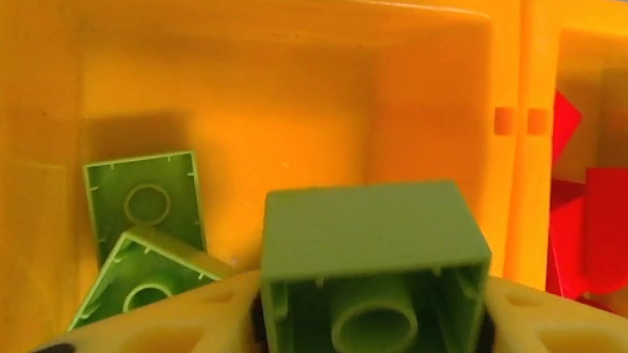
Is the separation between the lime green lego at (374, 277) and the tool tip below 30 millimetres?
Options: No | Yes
Yes
